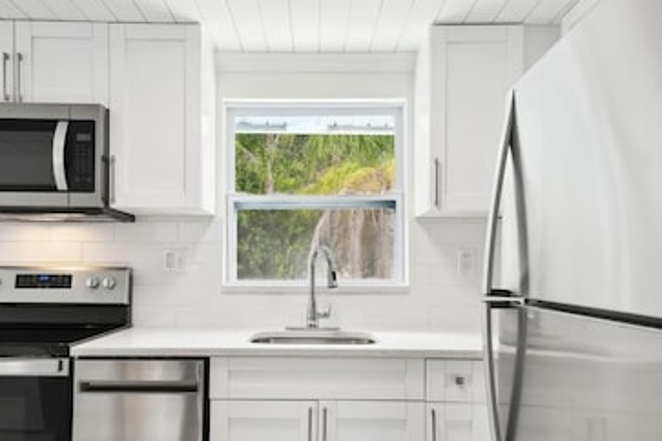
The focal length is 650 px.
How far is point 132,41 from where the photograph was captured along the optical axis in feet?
8.71

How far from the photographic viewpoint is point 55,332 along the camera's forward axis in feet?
8.99

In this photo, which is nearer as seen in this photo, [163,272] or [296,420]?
[296,420]

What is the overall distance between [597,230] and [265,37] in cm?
214

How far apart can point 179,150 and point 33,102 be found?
605mm

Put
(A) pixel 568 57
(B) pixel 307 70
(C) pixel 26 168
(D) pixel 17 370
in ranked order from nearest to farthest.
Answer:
(A) pixel 568 57, (D) pixel 17 370, (C) pixel 26 168, (B) pixel 307 70

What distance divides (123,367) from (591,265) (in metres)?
1.68

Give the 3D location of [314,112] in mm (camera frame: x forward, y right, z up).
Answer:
(3151, -82, 514)

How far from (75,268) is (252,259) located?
31.4 inches

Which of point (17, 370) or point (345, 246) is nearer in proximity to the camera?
point (17, 370)

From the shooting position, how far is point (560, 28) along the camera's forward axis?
9.04 ft

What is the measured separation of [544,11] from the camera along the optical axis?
8.69 ft

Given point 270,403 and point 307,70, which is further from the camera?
point 307,70

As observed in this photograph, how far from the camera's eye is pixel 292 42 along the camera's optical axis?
2936 mm

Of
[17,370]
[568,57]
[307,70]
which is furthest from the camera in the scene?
[307,70]

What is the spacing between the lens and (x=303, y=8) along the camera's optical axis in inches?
100

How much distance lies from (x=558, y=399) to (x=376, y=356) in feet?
3.76

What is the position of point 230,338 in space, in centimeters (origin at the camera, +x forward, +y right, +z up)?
(258, -41, -48)

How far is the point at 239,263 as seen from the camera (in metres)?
3.07

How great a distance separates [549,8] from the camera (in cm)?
262

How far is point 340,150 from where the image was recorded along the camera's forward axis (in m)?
3.15

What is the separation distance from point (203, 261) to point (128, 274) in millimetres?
335

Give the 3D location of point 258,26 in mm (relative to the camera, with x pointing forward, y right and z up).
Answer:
(2740, -305, 798)
